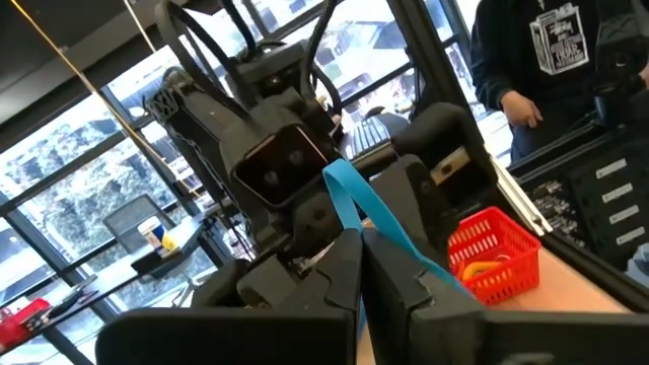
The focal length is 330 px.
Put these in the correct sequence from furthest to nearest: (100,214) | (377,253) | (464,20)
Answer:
(100,214)
(464,20)
(377,253)

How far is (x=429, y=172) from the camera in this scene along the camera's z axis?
0.547 feet

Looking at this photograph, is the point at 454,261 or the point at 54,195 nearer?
the point at 454,261

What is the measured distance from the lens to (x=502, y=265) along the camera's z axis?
0.357 meters

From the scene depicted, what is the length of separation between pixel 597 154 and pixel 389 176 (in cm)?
51.3

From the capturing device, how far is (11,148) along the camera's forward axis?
294.3 cm

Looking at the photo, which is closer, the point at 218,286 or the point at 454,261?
the point at 218,286

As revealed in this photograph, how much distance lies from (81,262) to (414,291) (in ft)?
13.405

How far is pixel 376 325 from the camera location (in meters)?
0.083

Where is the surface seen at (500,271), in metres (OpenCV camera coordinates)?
(0.190, 0.094, 0.359)

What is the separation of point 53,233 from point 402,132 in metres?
4.057

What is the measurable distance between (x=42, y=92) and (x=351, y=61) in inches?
104.05

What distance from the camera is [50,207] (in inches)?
122.24

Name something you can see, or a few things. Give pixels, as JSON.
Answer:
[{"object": "person", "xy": [549, 61]}, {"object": "blue rubber band", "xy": [349, 203]}]

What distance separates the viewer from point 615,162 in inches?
19.66

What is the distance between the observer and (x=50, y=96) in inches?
108.85

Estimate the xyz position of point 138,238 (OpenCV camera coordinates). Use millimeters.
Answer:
(-1750, 490, 3016)

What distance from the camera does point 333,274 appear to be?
7.2 cm
